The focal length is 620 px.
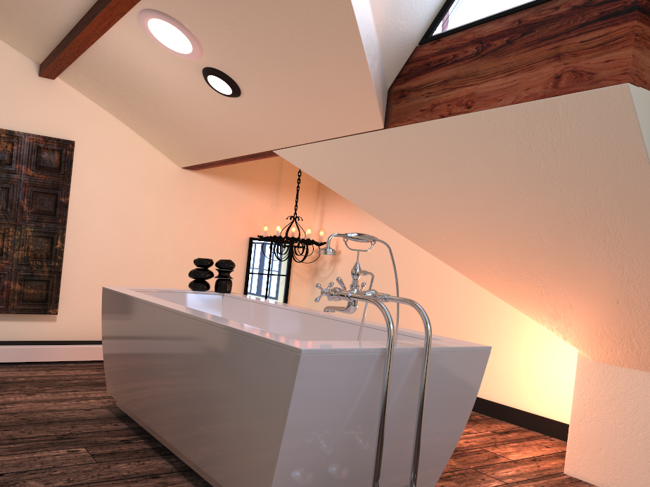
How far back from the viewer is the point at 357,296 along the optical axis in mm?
2035

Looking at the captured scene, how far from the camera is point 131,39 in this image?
3496 millimetres

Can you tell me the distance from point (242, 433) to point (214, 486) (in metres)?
0.44

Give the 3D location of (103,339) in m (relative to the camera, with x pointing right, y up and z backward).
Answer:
(-1.21, -0.53, -3.40)

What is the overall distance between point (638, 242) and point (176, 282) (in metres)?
3.72

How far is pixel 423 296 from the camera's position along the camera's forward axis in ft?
14.9

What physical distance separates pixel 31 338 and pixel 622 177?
160 inches

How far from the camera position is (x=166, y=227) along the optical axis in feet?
16.6

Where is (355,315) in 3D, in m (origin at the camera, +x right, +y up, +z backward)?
(0.26, -0.61, -5.20)

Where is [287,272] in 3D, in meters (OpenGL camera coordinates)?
(-0.34, -0.27, -5.71)

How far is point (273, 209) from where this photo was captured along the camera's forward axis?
18.4ft

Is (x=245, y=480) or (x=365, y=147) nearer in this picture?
(x=245, y=480)

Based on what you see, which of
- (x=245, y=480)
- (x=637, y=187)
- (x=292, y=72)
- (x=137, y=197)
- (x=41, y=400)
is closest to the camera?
(x=245, y=480)

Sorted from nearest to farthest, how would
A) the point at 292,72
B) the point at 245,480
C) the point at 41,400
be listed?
the point at 245,480 → the point at 292,72 → the point at 41,400

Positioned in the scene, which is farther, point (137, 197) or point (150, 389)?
point (137, 197)

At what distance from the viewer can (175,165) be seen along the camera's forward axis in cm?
511

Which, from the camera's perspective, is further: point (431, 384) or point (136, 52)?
point (136, 52)

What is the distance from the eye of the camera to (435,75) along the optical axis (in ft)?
9.04

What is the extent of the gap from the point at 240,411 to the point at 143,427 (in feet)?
3.89

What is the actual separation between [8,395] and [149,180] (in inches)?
81.6

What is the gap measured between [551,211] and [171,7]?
1964 mm

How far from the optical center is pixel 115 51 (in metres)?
3.74

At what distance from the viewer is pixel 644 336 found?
98.9 inches
